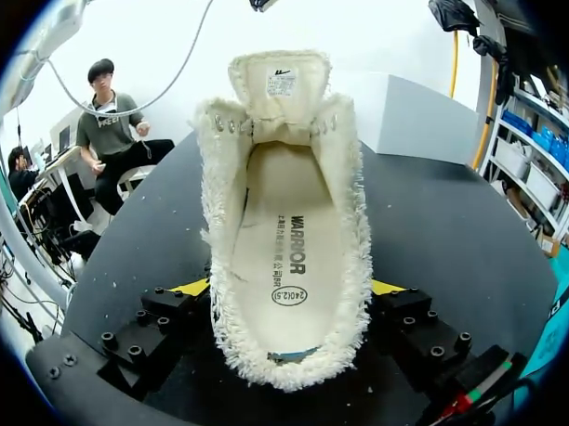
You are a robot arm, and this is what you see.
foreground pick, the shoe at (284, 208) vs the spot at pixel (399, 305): spot at pixel (399, 305)
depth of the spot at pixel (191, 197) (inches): 7.6
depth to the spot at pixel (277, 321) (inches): 3.4
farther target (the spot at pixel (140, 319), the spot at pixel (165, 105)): spot at pixel (165, 105)
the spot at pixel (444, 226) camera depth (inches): 6.2
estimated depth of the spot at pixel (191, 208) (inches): 7.0
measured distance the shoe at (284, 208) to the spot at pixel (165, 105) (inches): 67.4
